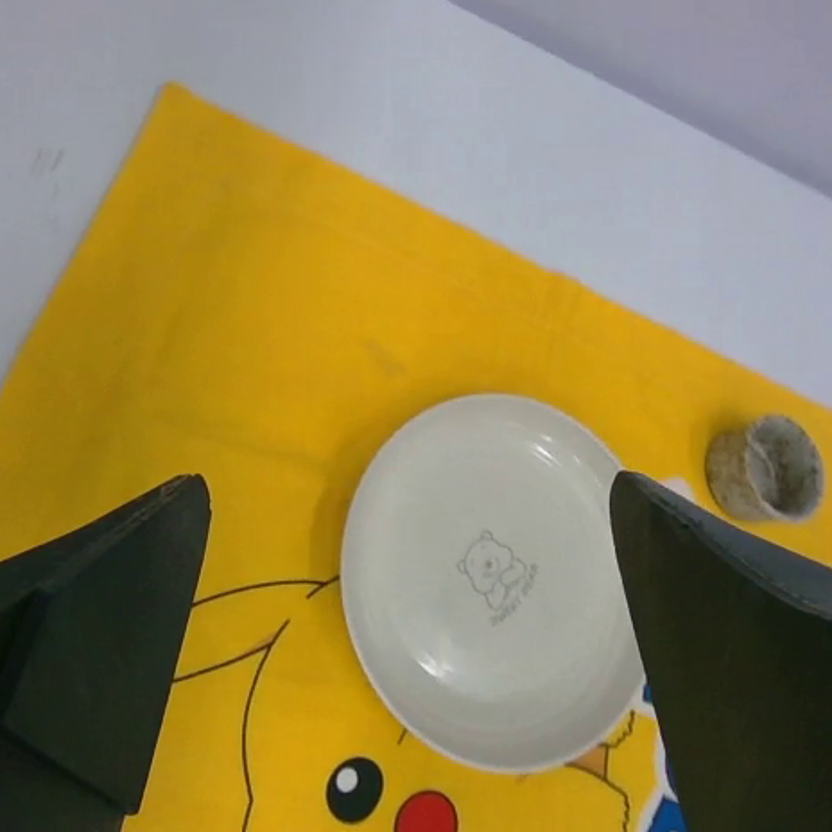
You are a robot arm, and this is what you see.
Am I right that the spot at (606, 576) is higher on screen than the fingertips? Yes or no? No
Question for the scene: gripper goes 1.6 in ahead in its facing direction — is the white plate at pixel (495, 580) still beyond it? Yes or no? Yes
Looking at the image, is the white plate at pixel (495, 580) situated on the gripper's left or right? right
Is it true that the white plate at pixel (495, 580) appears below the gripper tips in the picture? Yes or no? Yes
